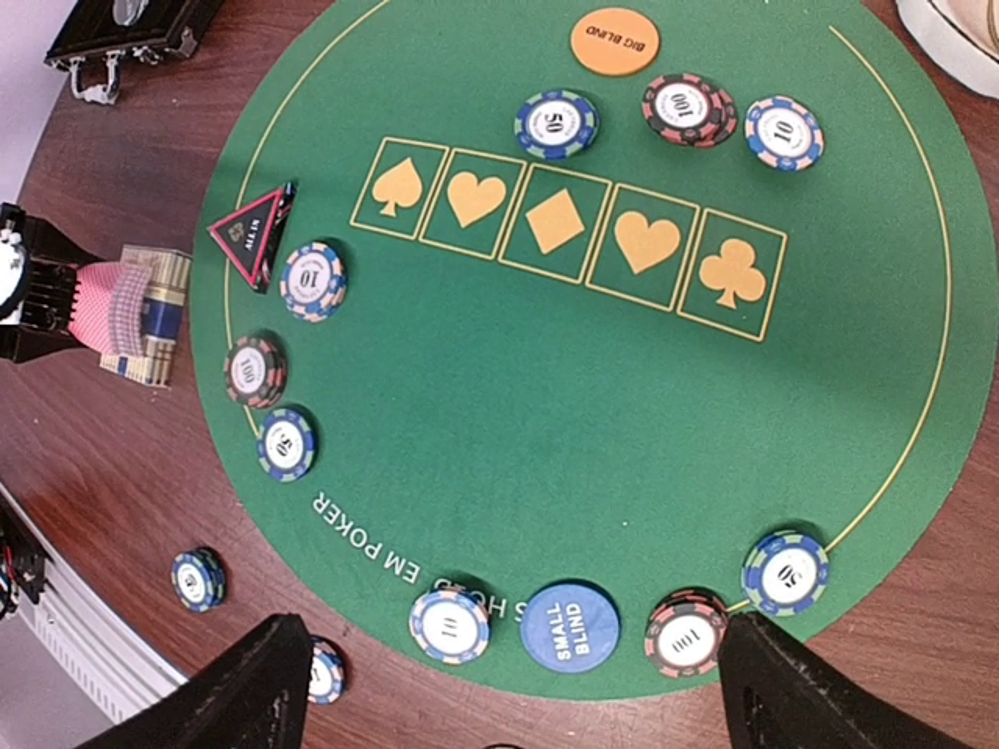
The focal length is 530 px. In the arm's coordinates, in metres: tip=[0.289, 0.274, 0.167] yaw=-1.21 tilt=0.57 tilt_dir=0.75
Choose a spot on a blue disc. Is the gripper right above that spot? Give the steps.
Blue disc: pixel (567, 624)
Going straight down, the gripper lands at: (593, 521)
Gap right in the image: about -0.012 m
Gap up in the image: about -0.051 m
Image right, in the arm's axes = (cos(yaw), sin(yaw)) = (cos(-1.21), sin(-1.21)) = (0.353, -0.936)
Image up, in the arm's axes = (-sin(yaw), cos(yaw)) = (0.936, 0.353)
Move = gap right * image right + gap up * image up = -0.012 * (0.353, -0.936) + (-0.051) * (0.936, 0.353) = (-0.052, -0.007) m
Goal = tip + move = (0.289, 0.274) + (-0.052, -0.007) = (0.237, 0.267) m
Length of the move = sqrt((-0.052)^2 + (-0.007)^2) = 0.052 m
Lined up (within 0.02 m)? 0.052 >= 0.02, so no
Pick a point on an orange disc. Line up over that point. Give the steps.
Orange disc: pixel (614, 39)
Going straight down, the gripper lands at: (593, 521)
Gap right in the image: about 0.029 m
Gap up in the image: about 0.254 m
Image right, in the arm's axes = (cos(yaw), sin(yaw)) = (cos(-1.21), sin(-1.21)) = (0.353, -0.936)
Image up, in the arm's axes = (-sin(yaw), cos(yaw)) = (0.936, 0.353)
Move = gap right * image right + gap up * image up = 0.029 * (0.353, -0.936) + 0.254 * (0.936, 0.353) = (0.248, 0.063) m
Goal = tip + move = (0.289, 0.274) + (0.248, 0.063) = (0.537, 0.337) m
Length of the move = sqrt(0.248^2 + 0.063^2) = 0.256 m
Lined up already (within 0.02 m)? 0.256 >= 0.02, so no
